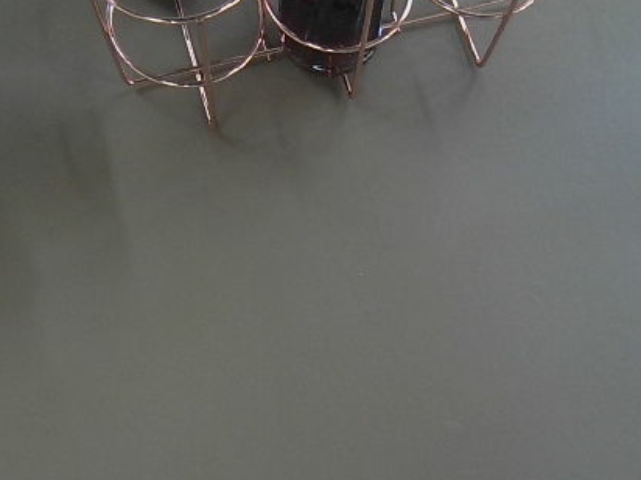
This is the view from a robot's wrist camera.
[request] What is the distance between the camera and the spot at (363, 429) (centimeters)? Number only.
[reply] 39.9
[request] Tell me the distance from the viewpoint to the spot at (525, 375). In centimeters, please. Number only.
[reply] 41.5
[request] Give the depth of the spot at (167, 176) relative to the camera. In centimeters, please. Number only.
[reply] 43.6
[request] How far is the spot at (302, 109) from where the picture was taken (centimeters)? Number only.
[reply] 45.6
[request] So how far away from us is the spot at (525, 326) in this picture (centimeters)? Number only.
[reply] 42.3
